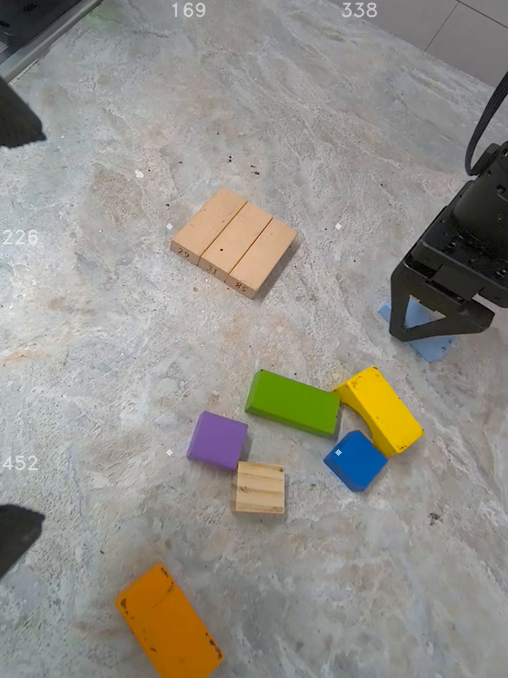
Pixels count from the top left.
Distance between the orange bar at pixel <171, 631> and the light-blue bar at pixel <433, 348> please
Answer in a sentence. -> Between the orange bar at pixel <171, 631> and the light-blue bar at pixel <433, 348>, the distance is 10.4 inches.
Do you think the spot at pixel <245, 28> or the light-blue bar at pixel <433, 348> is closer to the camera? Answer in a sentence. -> Of the light-blue bar at pixel <433, 348> and the spot at pixel <245, 28>, the one nearer the lens is the light-blue bar at pixel <433, 348>.
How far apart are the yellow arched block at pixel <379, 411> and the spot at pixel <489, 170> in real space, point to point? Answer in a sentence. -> The 3D distance between the yellow arched block at pixel <379, 411> and the spot at pixel <489, 170> comes to 6.5 inches.
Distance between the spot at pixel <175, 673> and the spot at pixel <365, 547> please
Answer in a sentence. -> The estimated distance from the spot at pixel <365, 547> to the spot at pixel <175, 673> is 5.1 inches.
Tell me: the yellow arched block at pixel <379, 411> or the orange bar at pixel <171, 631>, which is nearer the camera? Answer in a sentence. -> Between the yellow arched block at pixel <379, 411> and the orange bar at pixel <171, 631>, the one closer to the camera is the orange bar.
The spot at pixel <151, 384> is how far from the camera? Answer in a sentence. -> The camera is separated from the spot at pixel <151, 384> by 11.0 inches.
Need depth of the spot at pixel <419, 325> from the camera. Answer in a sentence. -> The distance from the camera to the spot at pixel <419, 325> is 13.4 inches.
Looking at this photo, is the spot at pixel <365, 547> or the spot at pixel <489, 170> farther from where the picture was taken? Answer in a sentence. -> Ranking the spot at pixel <365, 547> and the spot at pixel <489, 170> by depth, the farther comes out as the spot at pixel <365, 547>.
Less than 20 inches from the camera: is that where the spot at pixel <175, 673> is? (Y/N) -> Y.
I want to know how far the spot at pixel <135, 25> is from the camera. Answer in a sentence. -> Measured from the camera, the spot at pixel <135, 25> is 16.1 inches away.
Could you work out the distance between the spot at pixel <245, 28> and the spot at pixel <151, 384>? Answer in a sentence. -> The actual distance between the spot at pixel <245, 28> and the spot at pixel <151, 384> is close to 17.4 inches.
